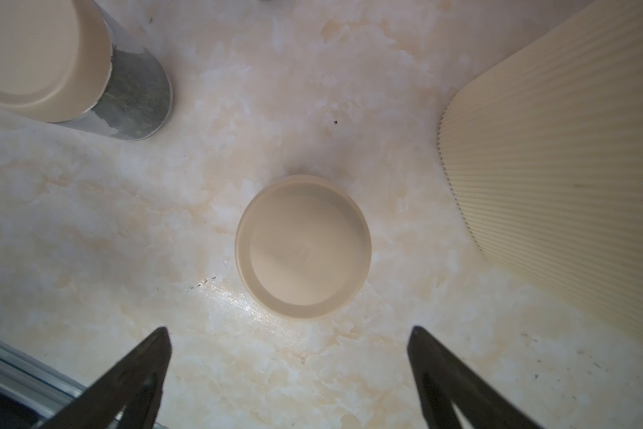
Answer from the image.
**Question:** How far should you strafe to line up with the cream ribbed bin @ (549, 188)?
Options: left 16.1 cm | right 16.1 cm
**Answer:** right 16.1 cm

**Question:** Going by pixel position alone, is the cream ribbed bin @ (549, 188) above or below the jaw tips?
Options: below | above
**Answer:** above

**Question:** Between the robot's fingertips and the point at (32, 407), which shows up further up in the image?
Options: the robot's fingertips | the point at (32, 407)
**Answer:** the robot's fingertips

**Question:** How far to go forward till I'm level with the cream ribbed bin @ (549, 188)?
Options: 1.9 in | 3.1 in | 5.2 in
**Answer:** 3.1 in

